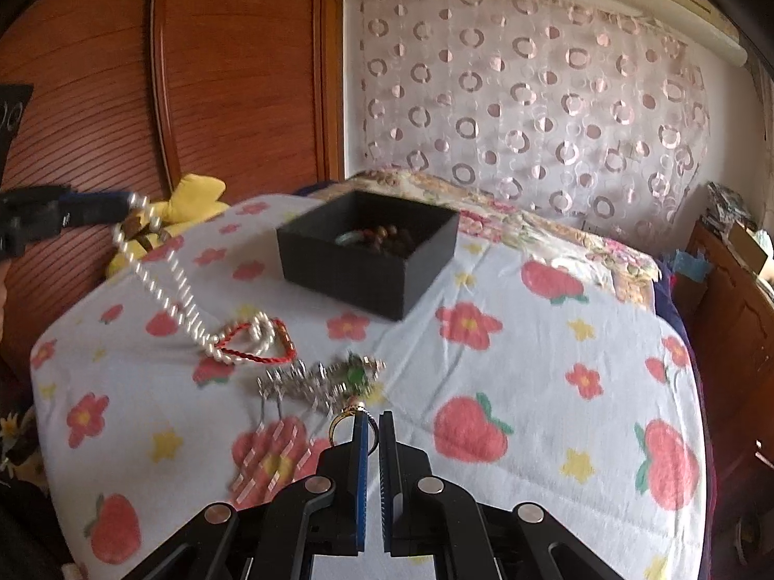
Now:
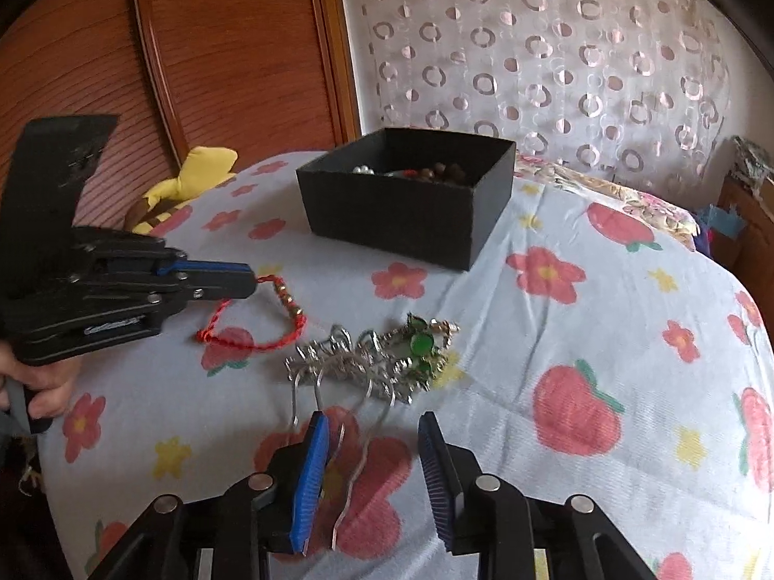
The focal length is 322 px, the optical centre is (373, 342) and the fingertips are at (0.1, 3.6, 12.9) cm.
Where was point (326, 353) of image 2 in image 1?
[287, 377]
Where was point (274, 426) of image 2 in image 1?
[247, 427]
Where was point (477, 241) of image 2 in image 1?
[409, 299]
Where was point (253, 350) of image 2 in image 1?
[233, 371]
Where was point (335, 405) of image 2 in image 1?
[291, 415]
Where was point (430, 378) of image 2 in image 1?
[360, 400]
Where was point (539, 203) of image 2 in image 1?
[478, 262]
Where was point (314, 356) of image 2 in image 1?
[279, 378]
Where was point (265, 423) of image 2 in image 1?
[240, 424]
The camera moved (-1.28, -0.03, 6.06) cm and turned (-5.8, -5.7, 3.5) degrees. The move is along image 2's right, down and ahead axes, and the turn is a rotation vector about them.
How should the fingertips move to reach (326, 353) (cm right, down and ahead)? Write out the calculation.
In image 1: (287, 377)
Lens distortion: small
With the camera's turn undone = (287, 377) rotated by (5.8, 5.7, -3.5) degrees = (322, 348)
Shift in y = 348 - 353 = -5 px, too small to triangulate
Estimated depth ~ 15.4 cm
Right of the camera = (x - centre x) * depth / focal length = (326 - 373) * 15.4 / 322 = -2.2 cm
Down from the camera = (y - centre y) * depth / focal length = (353 - 342) * 15.4 / 322 = 0.5 cm
Offset = (right, down, depth) - fingertips = (-2.2, 0.5, 15.4) - (0.1, 3.6, 12.9) = (-2.3, -3.1, 2.5) cm
Between the fingers? no
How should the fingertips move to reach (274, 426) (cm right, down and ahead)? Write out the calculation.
In image 1: (247, 427)
Lens distortion: too large to triangulate
Estimated depth ~ 14.0 cm
Right of the camera ~ -4.5 cm
Down from the camera ~ 3.9 cm
Offset = (right, down, depth) - fingertips = (-4.5, 3.9, 14.0) - (0.1, 3.6, 12.9) = (-4.6, 0.3, 1.1) cm
Between the fingers? maybe
